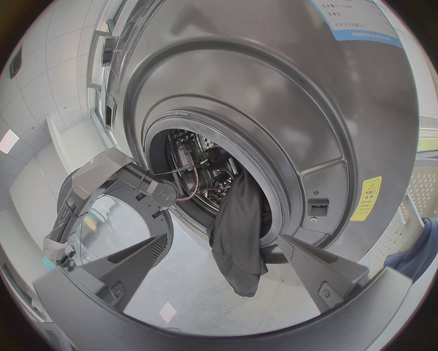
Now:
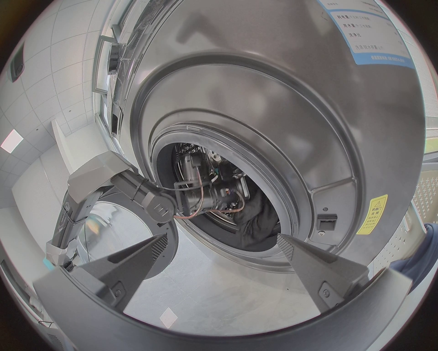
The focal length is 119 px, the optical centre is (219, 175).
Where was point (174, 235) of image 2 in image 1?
[169, 227]
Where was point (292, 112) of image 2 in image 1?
[283, 94]
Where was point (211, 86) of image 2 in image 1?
[203, 71]
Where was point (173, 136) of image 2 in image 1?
[164, 123]
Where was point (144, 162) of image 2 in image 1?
[138, 152]
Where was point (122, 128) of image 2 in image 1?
[115, 119]
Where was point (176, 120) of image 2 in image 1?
[168, 107]
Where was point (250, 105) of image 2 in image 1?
[241, 88]
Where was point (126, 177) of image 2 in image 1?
moved
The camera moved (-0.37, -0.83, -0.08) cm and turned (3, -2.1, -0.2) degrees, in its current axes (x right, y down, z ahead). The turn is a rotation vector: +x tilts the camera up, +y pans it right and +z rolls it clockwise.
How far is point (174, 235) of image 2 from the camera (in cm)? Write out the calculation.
Match in image 1: (169, 227)
Lens distortion: too large to triangulate
Depth by eye ≈ 36.0 cm
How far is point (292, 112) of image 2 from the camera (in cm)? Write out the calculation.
Match in image 1: (283, 94)
Lens distortion: too large to triangulate
Depth by eye ≈ 6.6 cm
